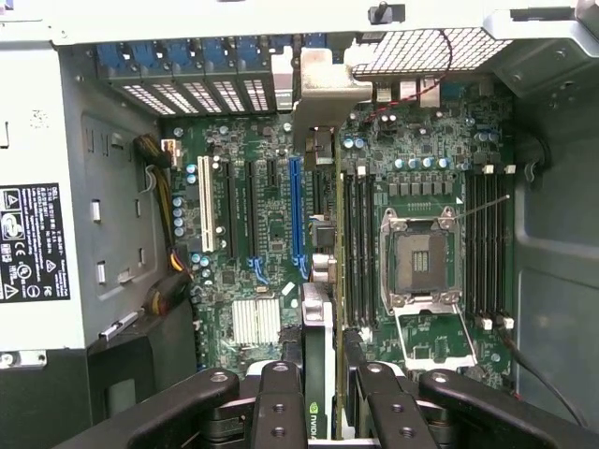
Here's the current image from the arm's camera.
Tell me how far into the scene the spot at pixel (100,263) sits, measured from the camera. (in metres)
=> about 0.227 metres
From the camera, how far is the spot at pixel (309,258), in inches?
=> about 13.6 inches
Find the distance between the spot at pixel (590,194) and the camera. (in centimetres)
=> about 26.3 centimetres
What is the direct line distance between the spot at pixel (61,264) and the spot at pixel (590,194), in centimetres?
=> about 34.9 centimetres
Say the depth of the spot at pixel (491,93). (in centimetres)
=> about 31.9 centimetres
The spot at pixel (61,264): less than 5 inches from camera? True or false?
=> false
